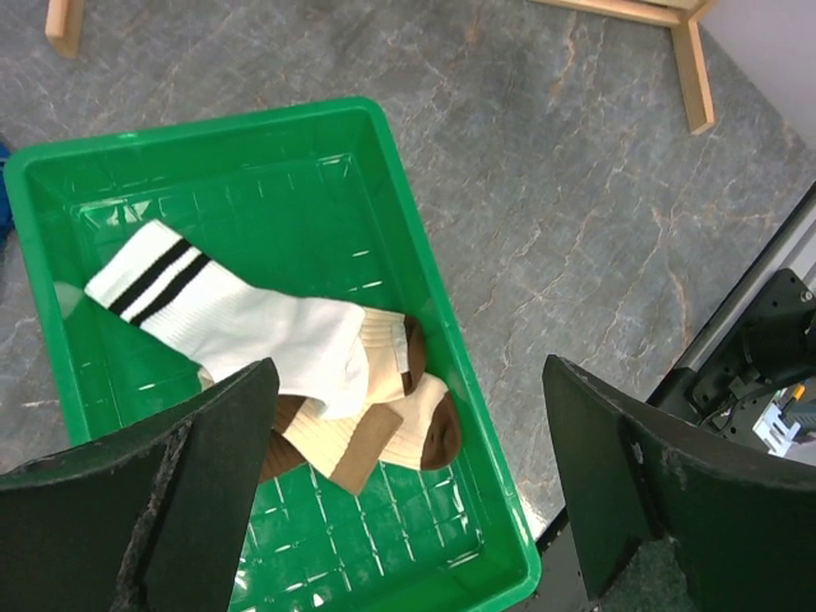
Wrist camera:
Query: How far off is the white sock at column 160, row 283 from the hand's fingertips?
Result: Distance is 11 in.
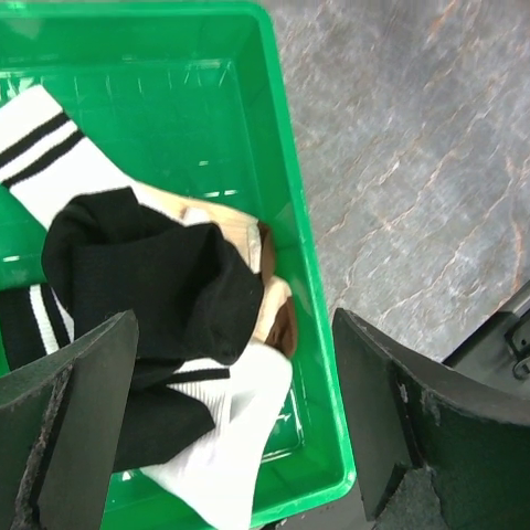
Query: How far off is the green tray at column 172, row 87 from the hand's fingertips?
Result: Distance is 11 in.
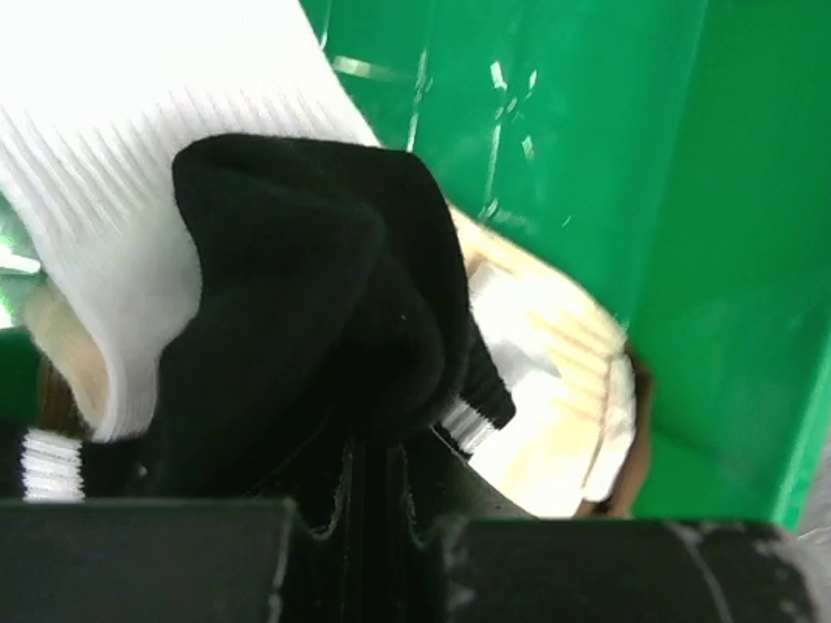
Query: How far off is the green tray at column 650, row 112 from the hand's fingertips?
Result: Distance is 5 in.
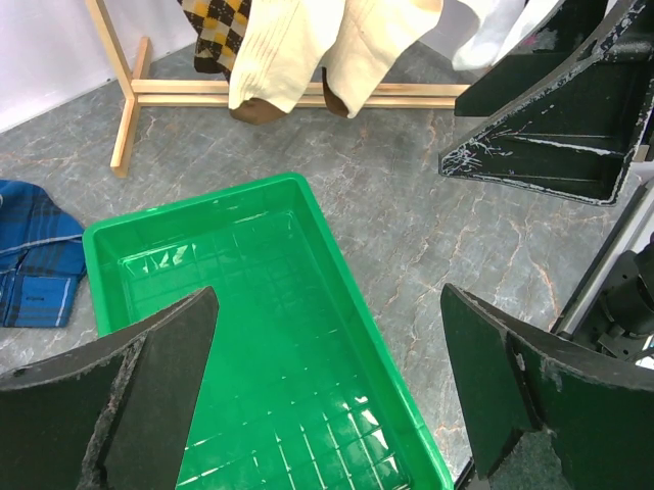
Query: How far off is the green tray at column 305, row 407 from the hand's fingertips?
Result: Distance is 12 in.
